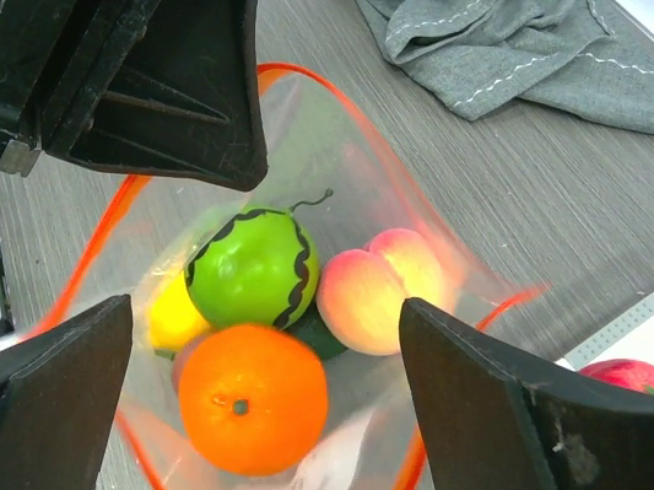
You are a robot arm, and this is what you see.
Q: how far forward along the approach axis is the red fruit near column 633, row 375 relative to the finger tips
Report lengths in cm.
A: 4.8 centimetres from the fingertips.
Q: How much left-right adjustment before the fingers are lined up with the red fruit near column 633, row 375 in cm?
A: It comes to 22.9 centimetres to the right.
Q: What is the remaining forward travel for the fingers to reach the green fruit near column 257, row 270 in cm?
A: Around 8.0 centimetres to go.
Q: If I wanted my jaws lined up with the green fruit near column 257, row 270, how far would I slide sideways in cm?
A: 0.5 centimetres to the left, approximately.
